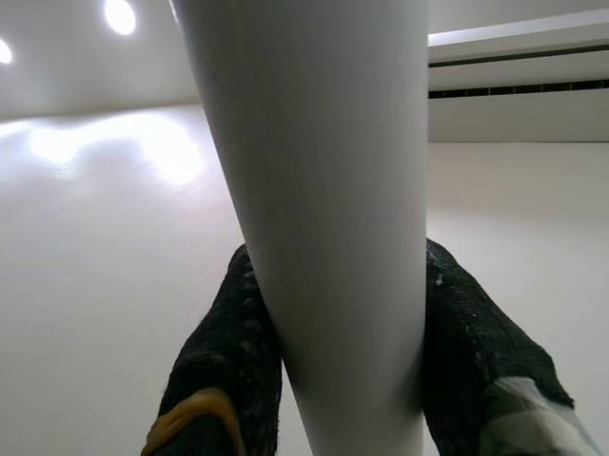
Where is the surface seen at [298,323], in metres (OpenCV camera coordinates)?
(-0.001, 0.017, 0.064)

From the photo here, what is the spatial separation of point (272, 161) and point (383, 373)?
0.041 metres

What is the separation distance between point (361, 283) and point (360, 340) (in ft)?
0.036

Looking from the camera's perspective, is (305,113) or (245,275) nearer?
(305,113)

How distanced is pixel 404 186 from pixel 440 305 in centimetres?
2.3

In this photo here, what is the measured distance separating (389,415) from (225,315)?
36 mm

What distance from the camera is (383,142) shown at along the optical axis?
0.053m

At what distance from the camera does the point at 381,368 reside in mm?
66

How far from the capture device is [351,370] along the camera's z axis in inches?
2.59

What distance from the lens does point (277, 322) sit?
0.220 ft

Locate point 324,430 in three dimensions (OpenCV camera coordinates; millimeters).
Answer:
(4, 41, 75)

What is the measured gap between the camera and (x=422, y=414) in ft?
0.246

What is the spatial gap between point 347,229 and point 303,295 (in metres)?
0.014

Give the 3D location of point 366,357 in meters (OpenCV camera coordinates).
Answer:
(0.010, 0.023, 0.064)

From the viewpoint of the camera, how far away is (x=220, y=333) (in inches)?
2.37

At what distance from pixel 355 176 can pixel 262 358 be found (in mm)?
32

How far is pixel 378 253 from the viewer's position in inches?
2.24

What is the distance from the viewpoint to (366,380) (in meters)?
0.067

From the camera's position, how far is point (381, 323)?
2.43 inches
